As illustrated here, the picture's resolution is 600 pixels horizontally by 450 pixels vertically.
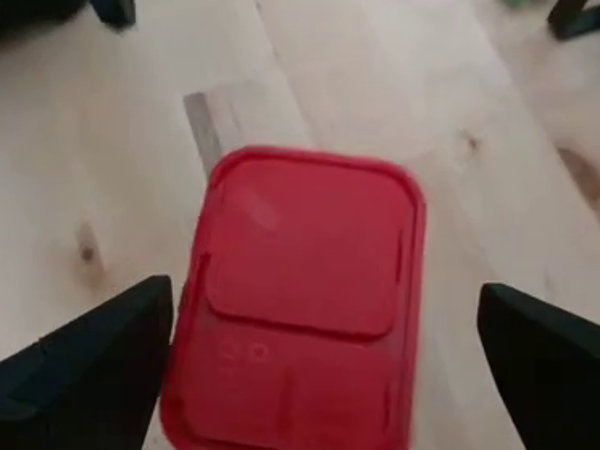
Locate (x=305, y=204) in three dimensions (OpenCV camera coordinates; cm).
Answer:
(0.1, -0.4, 10.8)

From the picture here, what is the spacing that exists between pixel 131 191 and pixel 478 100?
0.142 m

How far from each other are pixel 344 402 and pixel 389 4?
7.44 inches

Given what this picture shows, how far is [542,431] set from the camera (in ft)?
0.287

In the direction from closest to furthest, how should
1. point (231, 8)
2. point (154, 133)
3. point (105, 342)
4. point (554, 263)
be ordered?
point (105, 342)
point (554, 263)
point (154, 133)
point (231, 8)

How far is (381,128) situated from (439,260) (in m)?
0.057

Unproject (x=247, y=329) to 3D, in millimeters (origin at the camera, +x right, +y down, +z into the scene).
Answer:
(-10, 20, 99)

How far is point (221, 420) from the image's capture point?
9.4 cm

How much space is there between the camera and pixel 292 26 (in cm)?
22.6

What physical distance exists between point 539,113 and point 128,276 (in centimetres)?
17.1

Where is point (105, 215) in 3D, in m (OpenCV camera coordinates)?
(-0.074, -0.004, 0.196)

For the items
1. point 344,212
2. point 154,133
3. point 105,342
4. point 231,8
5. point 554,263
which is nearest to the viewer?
point 105,342

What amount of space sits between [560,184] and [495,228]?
0.032 meters

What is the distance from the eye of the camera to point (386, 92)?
0.214 metres

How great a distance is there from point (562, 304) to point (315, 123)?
0.111 m

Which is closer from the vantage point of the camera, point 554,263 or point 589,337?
point 589,337

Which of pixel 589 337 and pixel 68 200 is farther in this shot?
pixel 68 200

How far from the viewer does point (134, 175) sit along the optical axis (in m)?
0.202

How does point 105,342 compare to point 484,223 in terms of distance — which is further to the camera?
point 484,223

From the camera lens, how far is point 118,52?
22.3cm

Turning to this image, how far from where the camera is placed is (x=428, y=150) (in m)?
0.204

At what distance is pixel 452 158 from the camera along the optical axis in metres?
0.203

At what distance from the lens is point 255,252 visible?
0.104m
